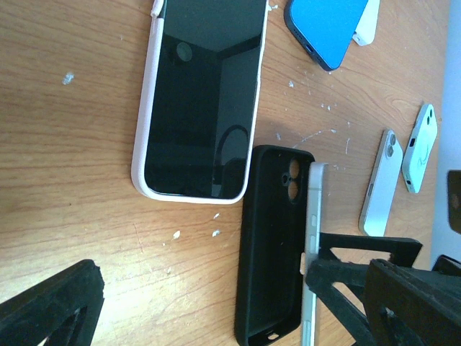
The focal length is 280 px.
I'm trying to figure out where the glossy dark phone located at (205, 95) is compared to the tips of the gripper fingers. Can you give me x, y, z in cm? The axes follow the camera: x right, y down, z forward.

(-1.4, -7.9, 6.5)

